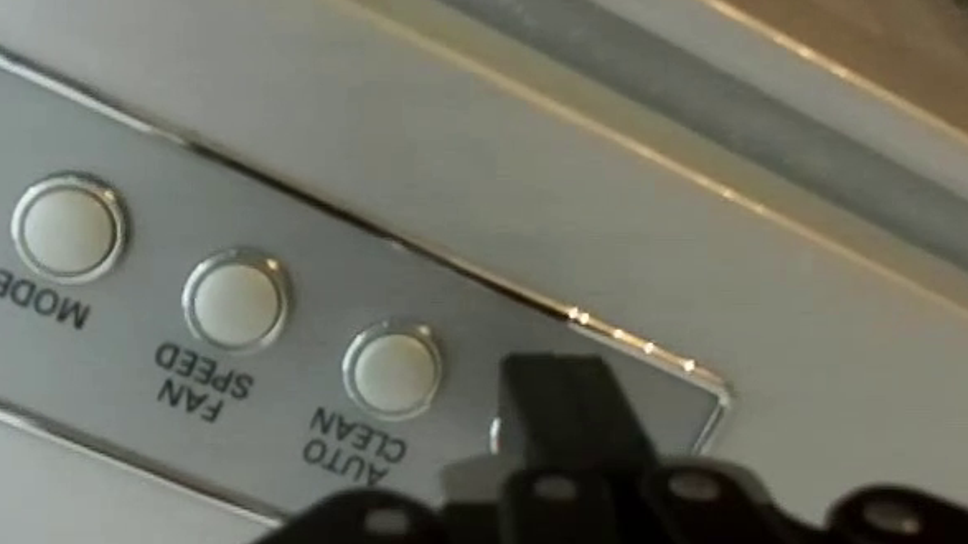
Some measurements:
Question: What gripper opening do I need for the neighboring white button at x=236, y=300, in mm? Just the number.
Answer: 15

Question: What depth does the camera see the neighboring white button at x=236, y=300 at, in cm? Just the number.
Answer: 17

